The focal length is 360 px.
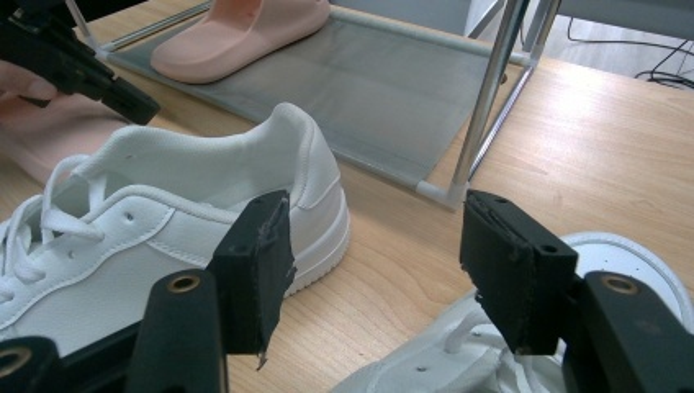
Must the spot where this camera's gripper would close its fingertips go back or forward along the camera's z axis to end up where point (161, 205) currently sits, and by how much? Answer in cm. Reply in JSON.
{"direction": "forward", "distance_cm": 4.4}

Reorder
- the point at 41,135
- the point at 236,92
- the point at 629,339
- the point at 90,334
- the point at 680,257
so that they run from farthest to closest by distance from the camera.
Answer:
1. the point at 236,92
2. the point at 41,135
3. the point at 680,257
4. the point at 90,334
5. the point at 629,339

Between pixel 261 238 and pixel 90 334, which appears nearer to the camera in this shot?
pixel 261 238

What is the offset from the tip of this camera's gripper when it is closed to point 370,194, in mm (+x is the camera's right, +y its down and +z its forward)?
(11, -8, 178)

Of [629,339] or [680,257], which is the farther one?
[680,257]

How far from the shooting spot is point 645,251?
184 mm

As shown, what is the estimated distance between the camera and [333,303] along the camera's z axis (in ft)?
0.751

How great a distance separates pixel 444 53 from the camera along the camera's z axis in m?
0.438

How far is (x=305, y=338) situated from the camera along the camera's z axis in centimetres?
21.4

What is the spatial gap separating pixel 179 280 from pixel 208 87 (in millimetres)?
374

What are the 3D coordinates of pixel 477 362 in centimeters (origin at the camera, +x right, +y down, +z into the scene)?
(4.1, 5.2, 11.0)

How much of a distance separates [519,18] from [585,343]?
16.3 centimetres

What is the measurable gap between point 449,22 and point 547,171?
5.181 feet

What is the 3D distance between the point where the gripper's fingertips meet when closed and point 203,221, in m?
0.092

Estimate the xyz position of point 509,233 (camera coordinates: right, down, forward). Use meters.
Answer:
(0.036, 0.008, 0.078)

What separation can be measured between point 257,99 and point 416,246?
237mm

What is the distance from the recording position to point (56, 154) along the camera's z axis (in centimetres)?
30.2

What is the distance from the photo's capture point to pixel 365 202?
0.934ft

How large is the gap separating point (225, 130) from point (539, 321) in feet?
1.087

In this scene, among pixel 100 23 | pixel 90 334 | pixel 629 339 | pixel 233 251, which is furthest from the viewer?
pixel 100 23

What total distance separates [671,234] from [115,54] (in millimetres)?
603

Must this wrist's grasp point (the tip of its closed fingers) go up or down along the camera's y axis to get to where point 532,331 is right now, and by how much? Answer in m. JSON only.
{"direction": "down", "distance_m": 0.022}

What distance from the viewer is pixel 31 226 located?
0.573ft

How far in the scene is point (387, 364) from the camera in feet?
0.382

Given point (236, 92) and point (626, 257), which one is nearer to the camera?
point (626, 257)

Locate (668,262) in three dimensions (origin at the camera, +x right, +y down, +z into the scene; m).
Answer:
(0.224, 0.047, 0.246)

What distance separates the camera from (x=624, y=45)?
182.1cm
